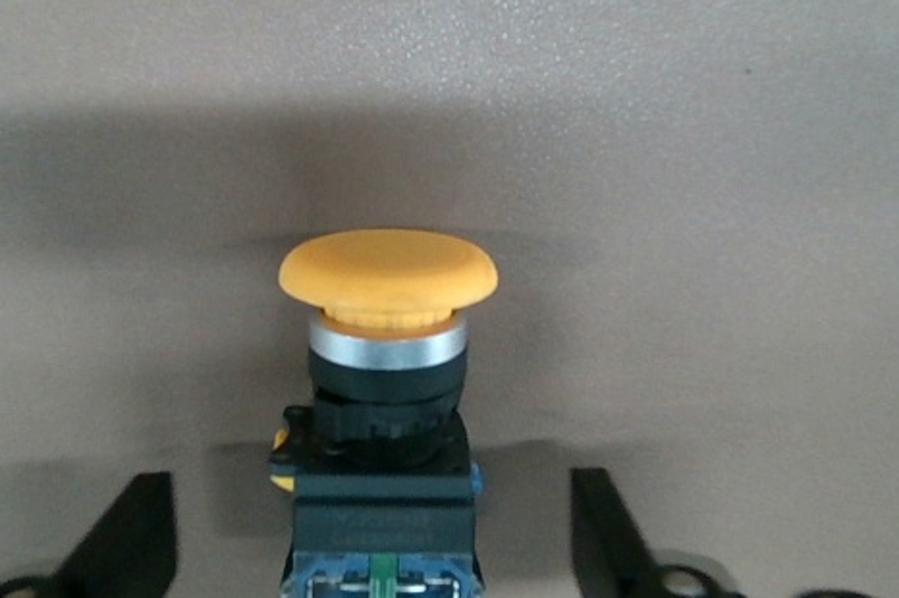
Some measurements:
Gripper-view vertical move to the yellow-capped button at x=384, y=282 = up
the yellow-capped button at x=384, y=282 side-to-side offset = right: 0.4cm
